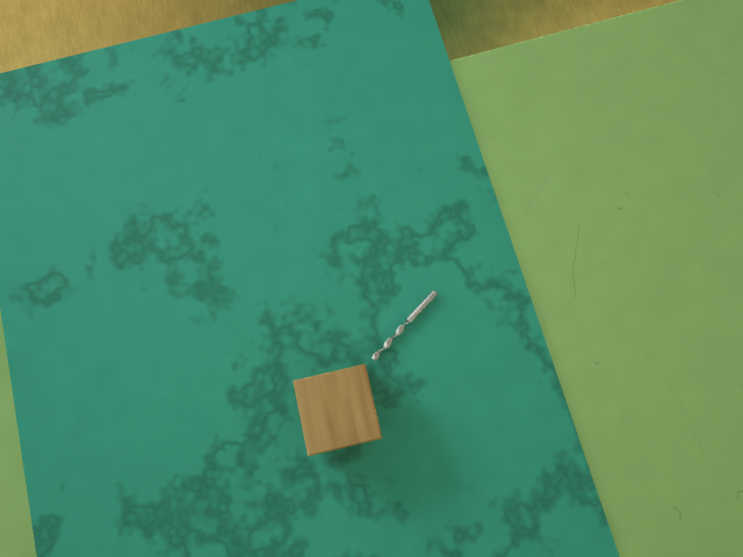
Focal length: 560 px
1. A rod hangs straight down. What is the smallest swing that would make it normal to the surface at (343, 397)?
0 degrees
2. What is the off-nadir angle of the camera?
12 degrees
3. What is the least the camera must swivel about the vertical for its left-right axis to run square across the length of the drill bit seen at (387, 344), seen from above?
44 degrees
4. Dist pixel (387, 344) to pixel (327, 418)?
6 cm
